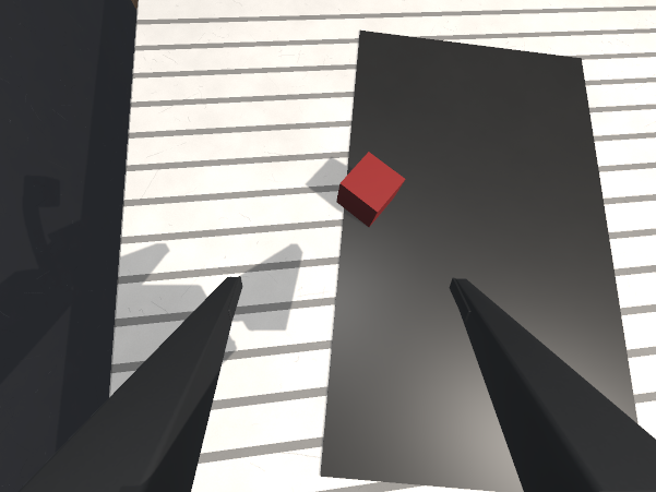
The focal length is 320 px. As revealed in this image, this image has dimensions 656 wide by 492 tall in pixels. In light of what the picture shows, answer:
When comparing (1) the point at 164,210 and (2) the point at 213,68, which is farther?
(2) the point at 213,68

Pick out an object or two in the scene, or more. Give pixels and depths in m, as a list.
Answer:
- cube (369, 189): 0.205 m

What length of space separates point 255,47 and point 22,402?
63.6cm

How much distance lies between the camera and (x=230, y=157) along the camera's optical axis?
24.1cm

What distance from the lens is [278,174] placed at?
24.0cm

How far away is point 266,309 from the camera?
213mm

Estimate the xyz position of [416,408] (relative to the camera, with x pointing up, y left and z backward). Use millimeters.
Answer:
(-103, -56, -201)

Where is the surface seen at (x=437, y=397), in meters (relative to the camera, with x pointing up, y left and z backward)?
(-0.097, -0.070, -0.203)

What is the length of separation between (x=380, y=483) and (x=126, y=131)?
40.03 inches

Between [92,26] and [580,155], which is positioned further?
[92,26]

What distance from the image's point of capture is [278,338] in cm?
20.8

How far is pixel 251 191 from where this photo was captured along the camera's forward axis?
235 millimetres

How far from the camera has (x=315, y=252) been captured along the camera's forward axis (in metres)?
0.225

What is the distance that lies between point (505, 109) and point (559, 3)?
14.4 centimetres

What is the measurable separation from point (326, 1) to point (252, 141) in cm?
15.9

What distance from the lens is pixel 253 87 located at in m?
0.259

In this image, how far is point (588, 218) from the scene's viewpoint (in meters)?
0.243

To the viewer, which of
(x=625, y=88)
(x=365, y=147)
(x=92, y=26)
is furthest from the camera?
(x=92, y=26)
